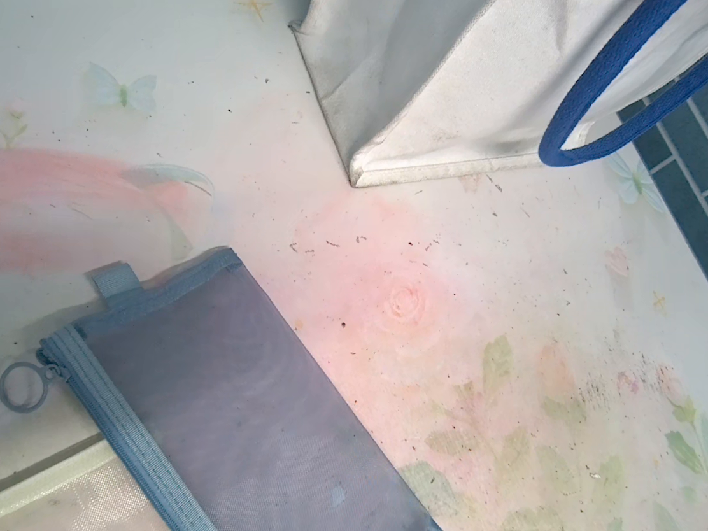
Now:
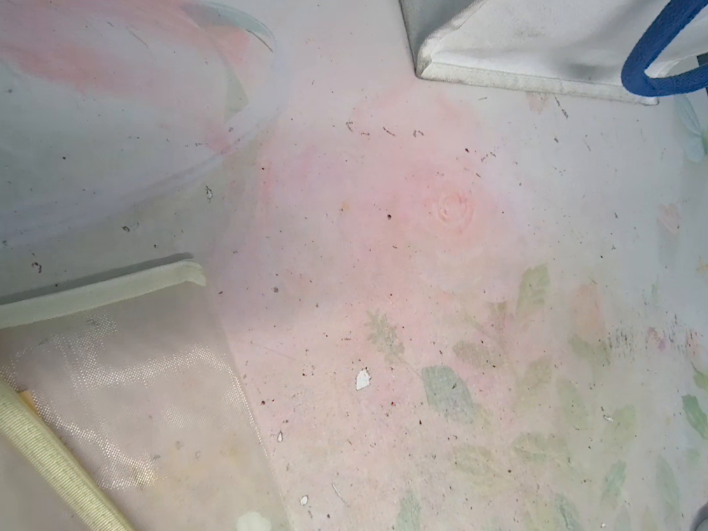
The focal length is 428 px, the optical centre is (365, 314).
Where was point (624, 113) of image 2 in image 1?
[555, 174]
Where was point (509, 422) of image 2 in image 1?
[494, 505]
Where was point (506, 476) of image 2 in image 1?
out of view
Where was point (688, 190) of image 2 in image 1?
[630, 230]
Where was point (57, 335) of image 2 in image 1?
[18, 525]
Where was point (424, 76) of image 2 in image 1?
[359, 185]
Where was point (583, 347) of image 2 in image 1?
[557, 409]
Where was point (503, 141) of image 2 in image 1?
[444, 226]
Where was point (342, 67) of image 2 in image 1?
[280, 194]
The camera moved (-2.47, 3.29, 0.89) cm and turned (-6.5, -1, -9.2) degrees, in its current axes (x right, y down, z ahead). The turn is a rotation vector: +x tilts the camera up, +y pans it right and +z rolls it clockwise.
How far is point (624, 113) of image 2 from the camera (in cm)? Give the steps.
Same point in image 1: (555, 174)
Lens distortion: small, but non-square pixels can throw off triangulation
Estimated depth ≈ 43.8 cm
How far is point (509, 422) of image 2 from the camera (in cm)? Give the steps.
Same point in image 1: (494, 505)
Lens distortion: small, but non-square pixels can throw off triangulation
Estimated depth ≈ 31.2 cm
